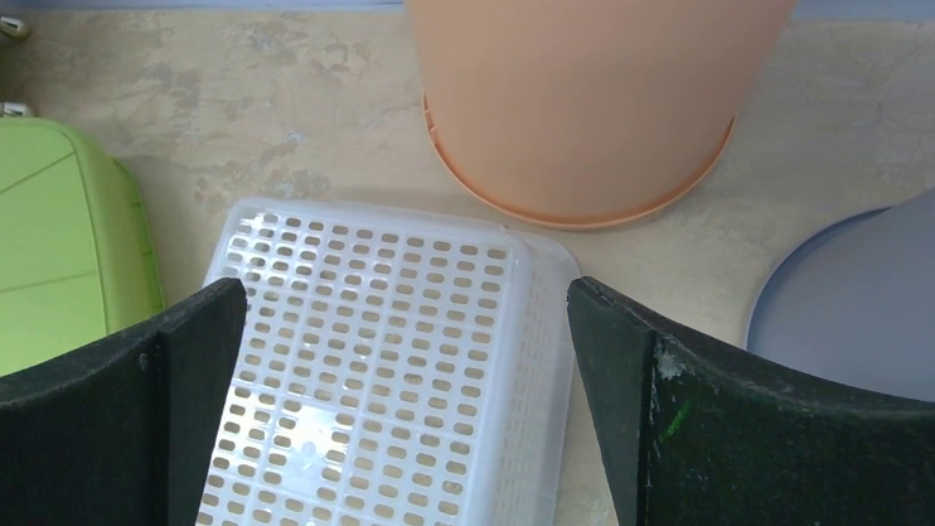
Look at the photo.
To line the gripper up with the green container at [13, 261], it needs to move 292 millimetres left.
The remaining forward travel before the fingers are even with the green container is 150 millimetres.
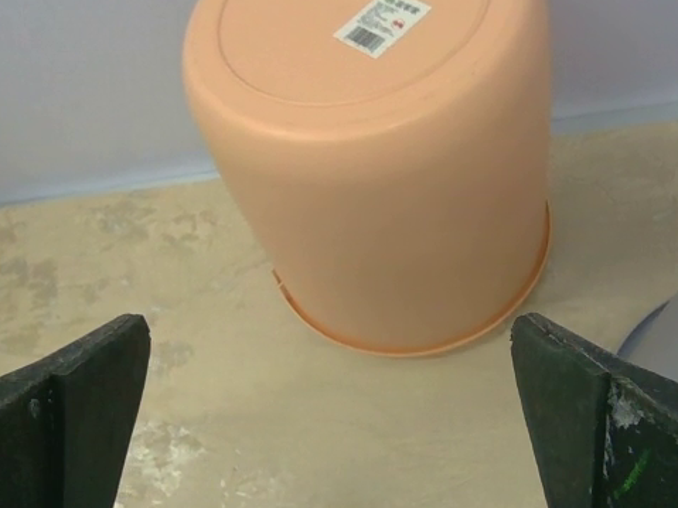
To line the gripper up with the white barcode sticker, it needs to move 31 millimetres right.
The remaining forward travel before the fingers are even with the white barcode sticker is 214 millimetres.
